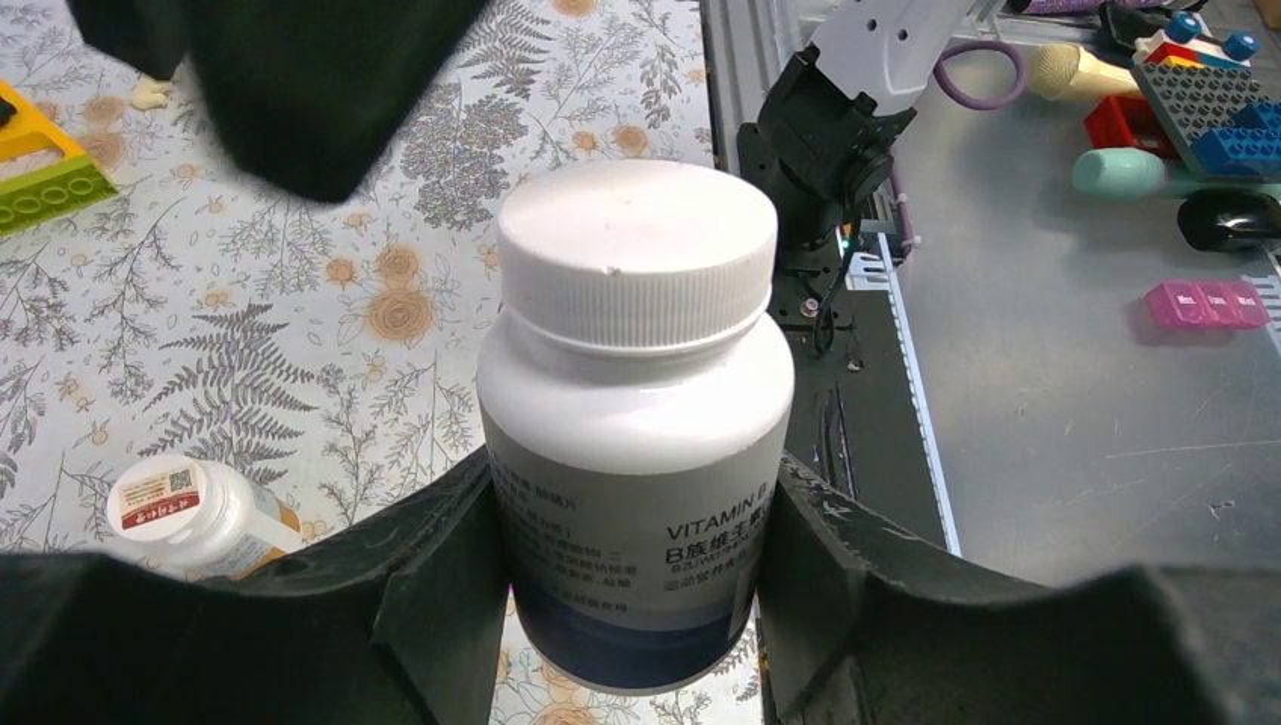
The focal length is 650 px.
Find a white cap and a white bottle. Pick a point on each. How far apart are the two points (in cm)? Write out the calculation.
White cap: at (633, 237), depth: about 8.1 cm
White bottle: at (633, 369), depth: about 8.3 cm
Offset in the image plane: about 1.6 cm
Depth offset = 8.3 - 8.1 = 0.2 cm
Total distance = sqrt(offset in the image plane^2 + depth offset^2) = sqrt(1.6^2 + 0.2^2) = 1.6 cm
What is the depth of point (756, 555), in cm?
11.3
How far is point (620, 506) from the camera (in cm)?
9.0
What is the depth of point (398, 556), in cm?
7.9
